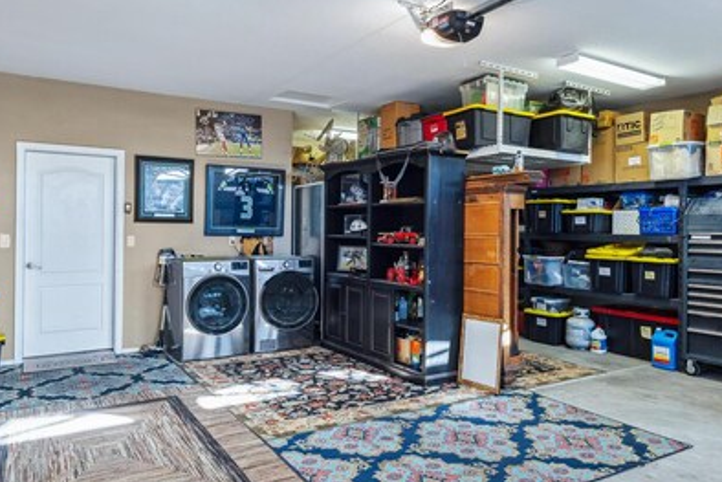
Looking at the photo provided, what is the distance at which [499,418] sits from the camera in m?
3.85

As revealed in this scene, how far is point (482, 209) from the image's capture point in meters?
4.70

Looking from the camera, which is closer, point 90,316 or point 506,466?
point 506,466

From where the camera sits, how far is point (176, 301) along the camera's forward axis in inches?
225

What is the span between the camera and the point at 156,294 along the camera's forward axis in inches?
244

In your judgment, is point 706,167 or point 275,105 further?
point 275,105

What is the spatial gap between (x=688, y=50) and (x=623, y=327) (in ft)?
9.40

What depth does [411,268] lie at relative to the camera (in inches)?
201

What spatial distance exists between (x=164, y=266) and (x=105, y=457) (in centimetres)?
303

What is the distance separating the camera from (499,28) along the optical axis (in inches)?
156

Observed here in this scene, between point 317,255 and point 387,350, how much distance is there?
166cm

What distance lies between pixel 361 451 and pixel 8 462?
75.6 inches

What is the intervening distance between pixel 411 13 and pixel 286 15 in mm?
856

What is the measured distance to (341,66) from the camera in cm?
502

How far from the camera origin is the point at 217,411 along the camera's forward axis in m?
4.06

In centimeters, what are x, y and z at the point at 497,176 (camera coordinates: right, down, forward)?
(112, -53, 458)

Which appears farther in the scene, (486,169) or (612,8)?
(486,169)

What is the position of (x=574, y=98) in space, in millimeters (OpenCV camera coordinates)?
(2116, -1413, 5473)

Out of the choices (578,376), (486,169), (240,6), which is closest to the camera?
(240,6)

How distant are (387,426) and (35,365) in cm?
358

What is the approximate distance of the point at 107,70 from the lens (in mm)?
5316

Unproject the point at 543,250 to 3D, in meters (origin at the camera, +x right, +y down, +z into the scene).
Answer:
(2.32, 0.11, 7.09)

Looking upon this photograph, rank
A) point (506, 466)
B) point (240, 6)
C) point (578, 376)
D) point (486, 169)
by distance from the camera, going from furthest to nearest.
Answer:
point (486, 169) → point (578, 376) → point (240, 6) → point (506, 466)
